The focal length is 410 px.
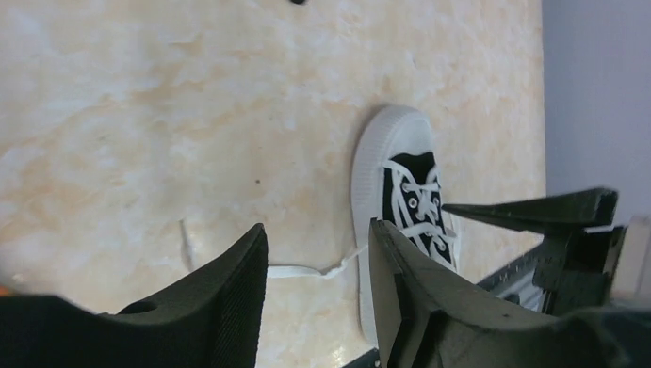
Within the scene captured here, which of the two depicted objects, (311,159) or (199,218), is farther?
(311,159)

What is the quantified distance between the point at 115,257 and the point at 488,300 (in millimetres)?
248

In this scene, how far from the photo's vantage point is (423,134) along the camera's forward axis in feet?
1.33

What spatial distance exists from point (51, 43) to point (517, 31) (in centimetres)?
62.6

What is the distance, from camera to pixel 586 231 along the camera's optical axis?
0.871 feet

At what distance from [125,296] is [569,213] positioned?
285mm

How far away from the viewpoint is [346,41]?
388 millimetres

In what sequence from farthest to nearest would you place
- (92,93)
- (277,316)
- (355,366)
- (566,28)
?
(566,28), (355,366), (277,316), (92,93)

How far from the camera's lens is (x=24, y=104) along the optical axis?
0.743ft

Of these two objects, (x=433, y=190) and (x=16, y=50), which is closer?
(x=16, y=50)

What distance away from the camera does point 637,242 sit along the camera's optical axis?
0.17m

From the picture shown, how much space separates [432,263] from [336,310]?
310 mm

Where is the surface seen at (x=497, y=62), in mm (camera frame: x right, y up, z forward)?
(251, 177, 589)

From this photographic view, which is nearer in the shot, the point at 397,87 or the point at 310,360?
the point at 310,360

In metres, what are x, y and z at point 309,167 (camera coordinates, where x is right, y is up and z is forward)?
(-0.014, 0.015, 0.366)

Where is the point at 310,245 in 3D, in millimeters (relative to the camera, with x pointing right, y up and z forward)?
(-14, -56, 372)

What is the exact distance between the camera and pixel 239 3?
1.021 ft

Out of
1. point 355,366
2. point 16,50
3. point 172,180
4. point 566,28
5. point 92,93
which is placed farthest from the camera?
point 566,28

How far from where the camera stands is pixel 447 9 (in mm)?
499

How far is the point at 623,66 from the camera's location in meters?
0.67

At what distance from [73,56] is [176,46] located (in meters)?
0.07

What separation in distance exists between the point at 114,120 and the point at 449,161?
39.2 cm

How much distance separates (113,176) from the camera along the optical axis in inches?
10.22
